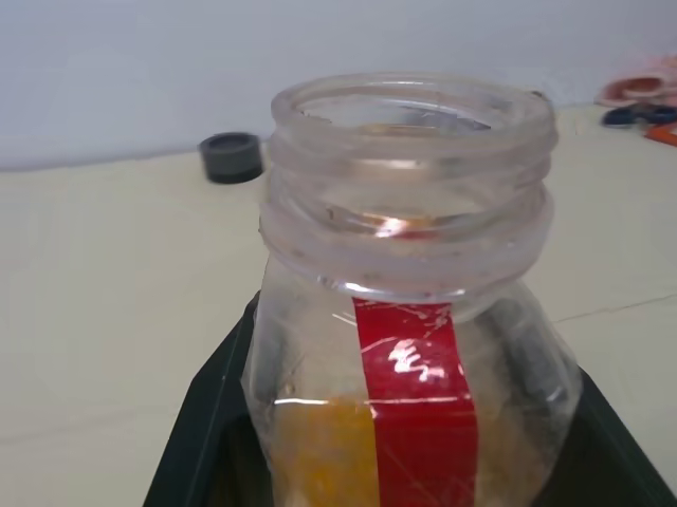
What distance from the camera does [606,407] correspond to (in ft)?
0.22

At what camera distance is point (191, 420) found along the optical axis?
6.2 cm

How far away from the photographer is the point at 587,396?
70 millimetres

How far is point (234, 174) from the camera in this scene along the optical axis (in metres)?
0.45

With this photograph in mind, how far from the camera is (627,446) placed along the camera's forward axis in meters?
0.06

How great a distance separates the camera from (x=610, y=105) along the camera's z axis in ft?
2.09

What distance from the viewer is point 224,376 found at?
0.224 feet

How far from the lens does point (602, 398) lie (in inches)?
2.74

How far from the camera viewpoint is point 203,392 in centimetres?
6.6
